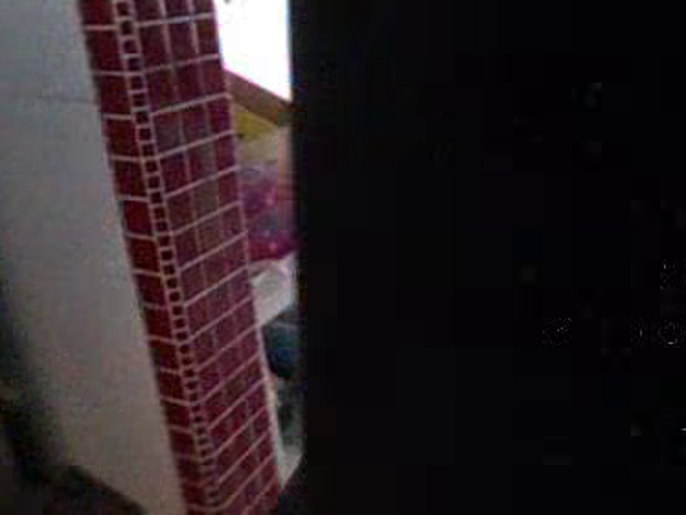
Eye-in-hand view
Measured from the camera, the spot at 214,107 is 91.7 cm away.
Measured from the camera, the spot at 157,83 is 82.6 cm away.
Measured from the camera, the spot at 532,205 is 5.2 cm away.
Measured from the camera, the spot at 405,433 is 5.8 cm away.
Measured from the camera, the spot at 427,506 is 5.9 cm away.
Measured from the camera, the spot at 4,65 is 86.2 cm away.
